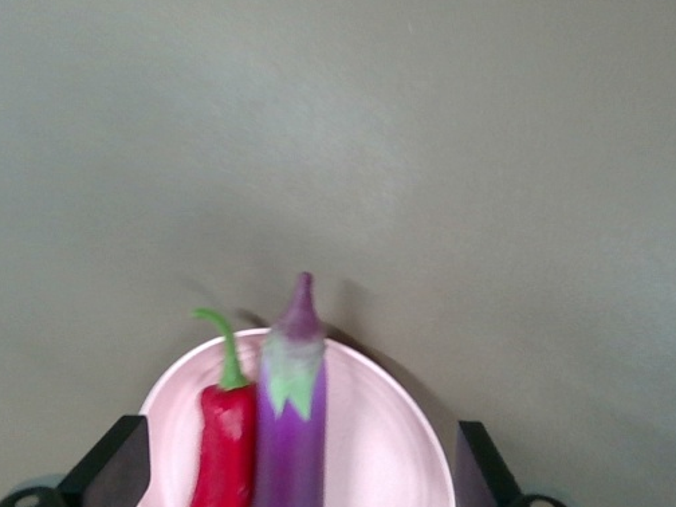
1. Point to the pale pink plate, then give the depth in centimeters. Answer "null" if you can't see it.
<385, 463>, 30.6 cm
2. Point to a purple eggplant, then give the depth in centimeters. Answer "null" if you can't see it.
<291, 449>, 26.5 cm
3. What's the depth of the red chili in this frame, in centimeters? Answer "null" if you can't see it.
29.3
